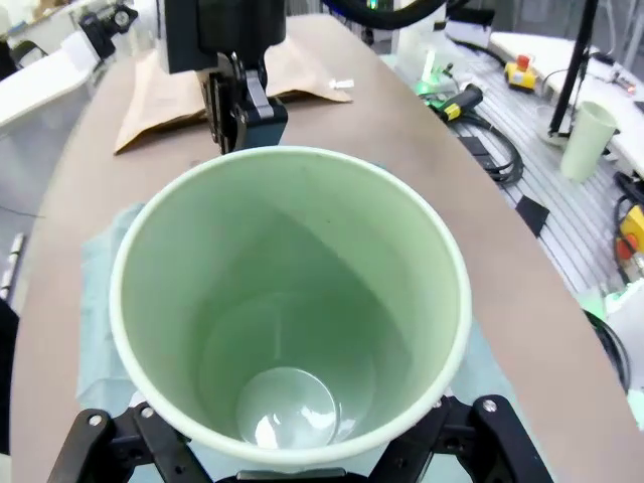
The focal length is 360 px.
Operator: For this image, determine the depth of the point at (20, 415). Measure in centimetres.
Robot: It's about 25.1cm away.
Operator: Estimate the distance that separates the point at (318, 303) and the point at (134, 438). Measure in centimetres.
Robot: Straight line: 9.5cm.
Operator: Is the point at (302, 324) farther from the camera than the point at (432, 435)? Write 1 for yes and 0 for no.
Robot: 1
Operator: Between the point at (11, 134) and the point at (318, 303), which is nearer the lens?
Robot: Closer: the point at (318, 303)
